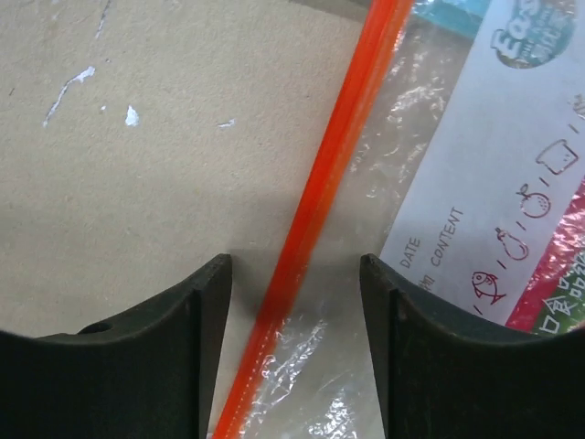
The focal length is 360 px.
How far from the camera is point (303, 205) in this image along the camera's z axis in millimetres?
147

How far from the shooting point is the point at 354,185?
14.6 cm

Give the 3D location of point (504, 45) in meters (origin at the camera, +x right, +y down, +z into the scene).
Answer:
(0.077, -0.067, 0.133)

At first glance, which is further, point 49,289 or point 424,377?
point 49,289

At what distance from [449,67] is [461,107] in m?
0.02

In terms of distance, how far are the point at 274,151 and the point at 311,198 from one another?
2.4 cm

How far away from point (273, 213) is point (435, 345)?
92 millimetres

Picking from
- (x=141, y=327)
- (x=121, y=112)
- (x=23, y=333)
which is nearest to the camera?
(x=141, y=327)

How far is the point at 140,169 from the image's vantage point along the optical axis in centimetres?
14.2

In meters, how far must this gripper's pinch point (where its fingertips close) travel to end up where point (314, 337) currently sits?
0.04

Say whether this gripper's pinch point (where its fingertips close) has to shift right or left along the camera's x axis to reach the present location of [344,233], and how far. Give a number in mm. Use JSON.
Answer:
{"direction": "right", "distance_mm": 20}

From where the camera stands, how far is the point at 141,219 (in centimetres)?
14.7

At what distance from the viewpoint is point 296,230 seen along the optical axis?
0.491ft

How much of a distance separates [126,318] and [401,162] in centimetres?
11.2

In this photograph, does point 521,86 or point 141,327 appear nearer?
point 141,327

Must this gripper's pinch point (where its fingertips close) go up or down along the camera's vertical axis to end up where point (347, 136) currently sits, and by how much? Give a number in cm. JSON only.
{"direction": "up", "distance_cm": 5.0}

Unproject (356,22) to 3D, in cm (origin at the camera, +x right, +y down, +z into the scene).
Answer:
(2.1, -7.4, 13.0)

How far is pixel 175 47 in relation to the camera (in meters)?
0.13

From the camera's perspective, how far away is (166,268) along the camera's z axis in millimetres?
153

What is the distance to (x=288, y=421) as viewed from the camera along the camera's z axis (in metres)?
0.18

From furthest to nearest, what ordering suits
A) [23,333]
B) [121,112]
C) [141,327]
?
[23,333] → [121,112] → [141,327]

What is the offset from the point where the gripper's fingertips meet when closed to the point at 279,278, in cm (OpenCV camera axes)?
(-0.7, 0.8, 0.6)

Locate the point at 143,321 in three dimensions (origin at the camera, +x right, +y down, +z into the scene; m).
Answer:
(-0.035, 0.022, 0.080)

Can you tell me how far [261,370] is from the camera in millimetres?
168

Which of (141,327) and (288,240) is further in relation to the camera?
(288,240)

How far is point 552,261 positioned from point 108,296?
0.20 m

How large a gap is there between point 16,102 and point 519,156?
0.647ft
